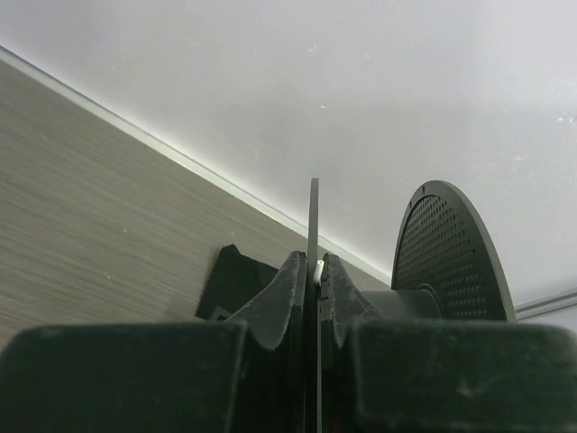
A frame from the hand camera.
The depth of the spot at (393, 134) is fifty-nine centimetres.
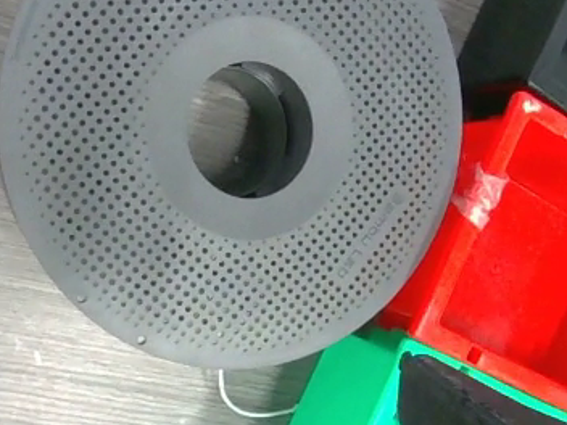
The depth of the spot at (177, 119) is twenty-seven centimetres.
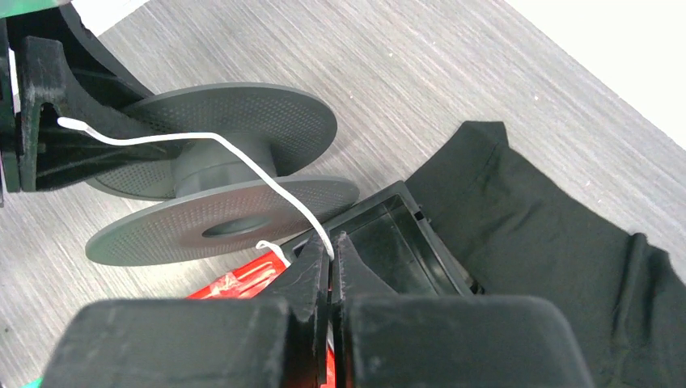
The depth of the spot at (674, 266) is thirty-five centimetres.
